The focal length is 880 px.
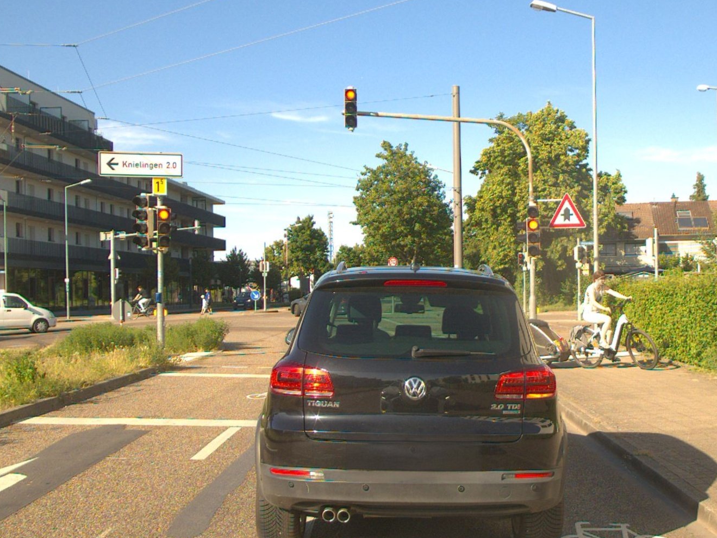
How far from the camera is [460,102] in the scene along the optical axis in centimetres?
5166

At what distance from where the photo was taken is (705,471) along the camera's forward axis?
685cm

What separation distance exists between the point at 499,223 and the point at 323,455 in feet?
154

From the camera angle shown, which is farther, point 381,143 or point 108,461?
point 381,143

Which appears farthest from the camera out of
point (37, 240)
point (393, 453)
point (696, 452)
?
point (37, 240)

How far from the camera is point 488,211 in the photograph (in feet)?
168

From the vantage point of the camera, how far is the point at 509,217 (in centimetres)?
5035

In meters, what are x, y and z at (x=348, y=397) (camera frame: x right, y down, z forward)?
(-0.05, 0.66, 4.74)

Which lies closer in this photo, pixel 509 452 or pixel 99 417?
pixel 509 452

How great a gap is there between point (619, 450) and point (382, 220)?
59774 mm

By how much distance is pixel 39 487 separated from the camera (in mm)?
6943

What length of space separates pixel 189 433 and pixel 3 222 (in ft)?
188

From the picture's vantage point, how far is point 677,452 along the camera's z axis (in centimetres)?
762

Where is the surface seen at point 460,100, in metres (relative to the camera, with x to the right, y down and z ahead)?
(6.03, -9.50, 51.68)

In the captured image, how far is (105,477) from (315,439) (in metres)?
3.24

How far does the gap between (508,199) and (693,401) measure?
38.7 meters

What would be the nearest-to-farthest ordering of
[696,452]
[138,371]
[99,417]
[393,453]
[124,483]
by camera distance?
[393,453], [124,483], [696,452], [99,417], [138,371]

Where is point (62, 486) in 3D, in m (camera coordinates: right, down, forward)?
(-2.31, 1.62, 7.05)

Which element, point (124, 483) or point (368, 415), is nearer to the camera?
point (368, 415)

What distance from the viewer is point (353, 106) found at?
19466mm

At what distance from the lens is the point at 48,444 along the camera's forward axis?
8.81m

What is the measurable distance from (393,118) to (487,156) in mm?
32832

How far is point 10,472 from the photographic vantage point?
7.53m
